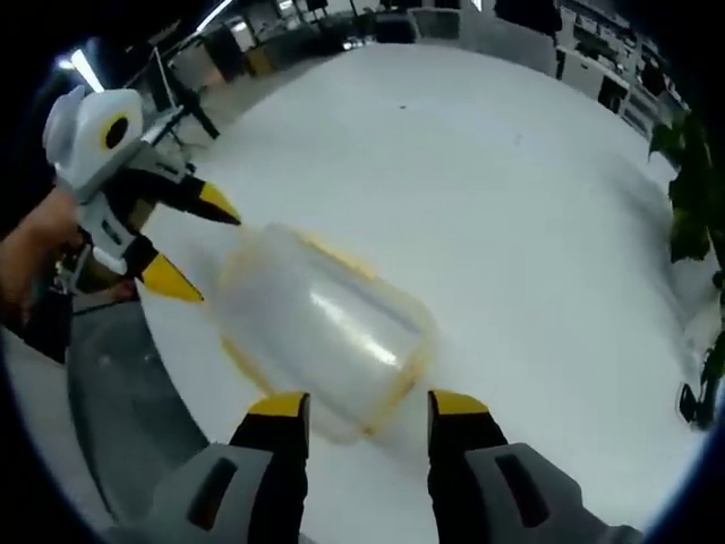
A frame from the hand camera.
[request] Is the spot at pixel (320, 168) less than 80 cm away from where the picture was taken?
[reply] Yep.
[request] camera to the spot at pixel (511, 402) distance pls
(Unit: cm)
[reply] 16.6 cm.
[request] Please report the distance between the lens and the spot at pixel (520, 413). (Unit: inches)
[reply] 6.3 in.
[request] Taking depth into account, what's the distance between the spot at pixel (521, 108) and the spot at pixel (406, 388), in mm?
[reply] 536 mm.
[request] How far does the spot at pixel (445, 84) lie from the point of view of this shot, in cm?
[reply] 38.0 cm.
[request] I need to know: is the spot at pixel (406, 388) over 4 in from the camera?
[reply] Yep.
